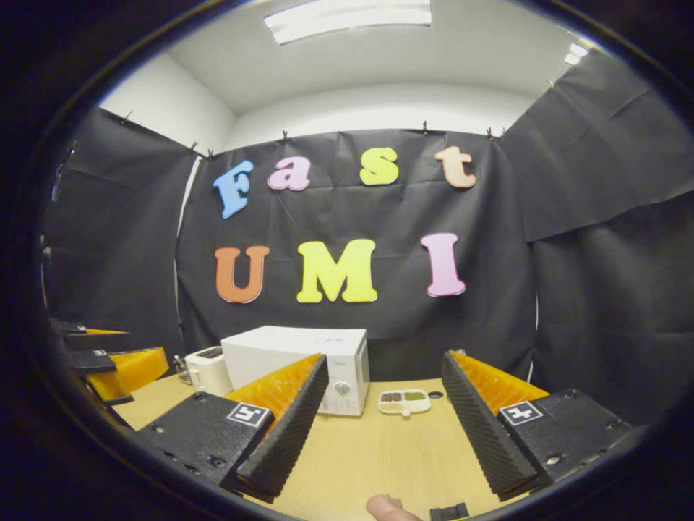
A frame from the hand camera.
Question: The food tray seen at x=404, y=402 is how far from the camera?
Answer: 58 cm

Question: Nearer to camera: the spot at x=339, y=164, or the spot at x=541, y=188?
Answer: The spot at x=541, y=188

Question: Under 16 cm from the camera, the spot at x=256, y=386? Write 1 for yes and 0 for no.
Answer: 1

Question: So which is further, the spot at x=285, y=252 or the spot at x=517, y=404?
Answer: The spot at x=285, y=252

Question: From the camera, how far is the spot at x=518, y=245?
Answer: 81 cm

